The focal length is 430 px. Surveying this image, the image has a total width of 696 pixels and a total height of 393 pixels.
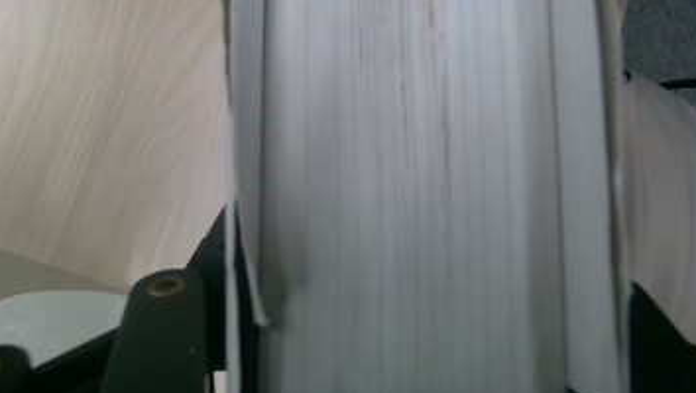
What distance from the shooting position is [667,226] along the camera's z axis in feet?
1.061

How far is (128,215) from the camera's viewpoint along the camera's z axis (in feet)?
0.823

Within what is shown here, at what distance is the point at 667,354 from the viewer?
0.062 metres

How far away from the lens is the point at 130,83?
260 millimetres

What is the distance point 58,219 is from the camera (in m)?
0.249

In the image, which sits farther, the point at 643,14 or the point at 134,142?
the point at 643,14

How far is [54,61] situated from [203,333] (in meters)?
0.280

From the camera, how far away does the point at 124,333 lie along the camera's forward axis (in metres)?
0.061

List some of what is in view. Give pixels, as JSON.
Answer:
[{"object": "page block", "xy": [415, 185]}]

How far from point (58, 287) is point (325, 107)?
0.239 m

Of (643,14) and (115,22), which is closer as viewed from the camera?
(115,22)

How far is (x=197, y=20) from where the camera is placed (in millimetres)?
266

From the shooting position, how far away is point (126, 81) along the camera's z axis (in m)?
0.260

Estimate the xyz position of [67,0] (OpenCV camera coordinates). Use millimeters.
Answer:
(-184, -129, 264)

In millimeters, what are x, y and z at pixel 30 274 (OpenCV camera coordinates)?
(-180, 44, 230)

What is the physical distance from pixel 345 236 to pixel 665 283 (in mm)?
360

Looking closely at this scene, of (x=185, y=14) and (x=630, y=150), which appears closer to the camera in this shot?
(x=185, y=14)

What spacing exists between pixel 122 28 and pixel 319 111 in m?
0.261
